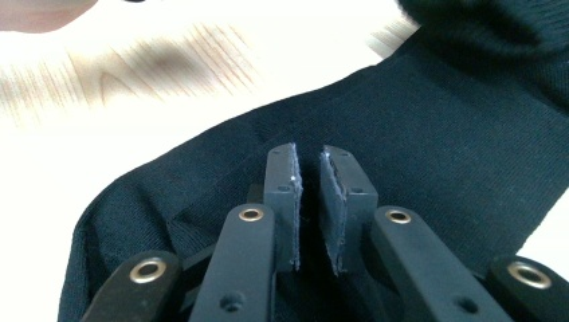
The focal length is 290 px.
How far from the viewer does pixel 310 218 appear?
0.315 ft

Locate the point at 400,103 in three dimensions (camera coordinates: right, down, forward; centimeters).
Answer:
(5.0, -2.5, 12.6)

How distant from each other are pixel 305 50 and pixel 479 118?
0.089m

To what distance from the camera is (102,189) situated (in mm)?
117

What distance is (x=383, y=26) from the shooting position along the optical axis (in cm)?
16.6

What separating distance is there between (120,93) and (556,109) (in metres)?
0.197

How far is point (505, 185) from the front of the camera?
0.327 feet

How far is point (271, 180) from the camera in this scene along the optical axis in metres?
0.079

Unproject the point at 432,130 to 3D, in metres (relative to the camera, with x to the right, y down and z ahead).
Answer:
(0.060, -0.012, 0.117)

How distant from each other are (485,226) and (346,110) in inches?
2.55

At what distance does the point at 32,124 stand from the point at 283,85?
120 mm

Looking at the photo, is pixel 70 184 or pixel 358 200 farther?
pixel 70 184

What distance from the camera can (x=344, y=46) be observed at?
15.8 centimetres

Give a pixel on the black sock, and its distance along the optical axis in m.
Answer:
[430,134], 0.115 m

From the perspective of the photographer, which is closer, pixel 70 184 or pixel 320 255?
pixel 320 255

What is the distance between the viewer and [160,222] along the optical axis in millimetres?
94

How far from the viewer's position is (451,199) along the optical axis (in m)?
0.098
